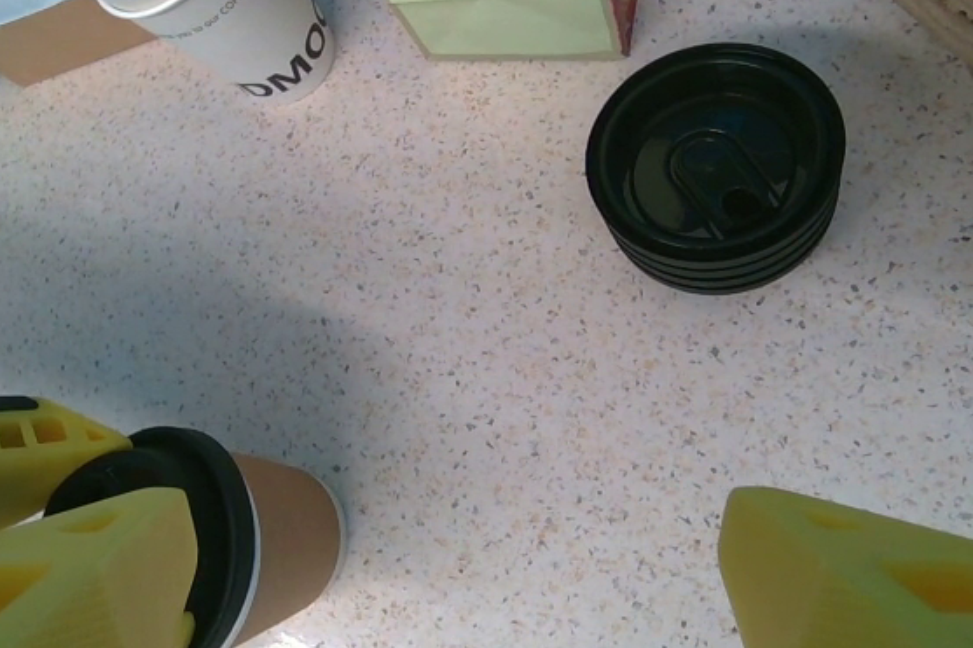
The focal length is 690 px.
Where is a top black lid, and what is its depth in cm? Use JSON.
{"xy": [715, 154], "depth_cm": 26.3}
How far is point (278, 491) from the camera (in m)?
0.26
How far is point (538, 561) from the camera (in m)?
0.28
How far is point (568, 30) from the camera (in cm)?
32.2
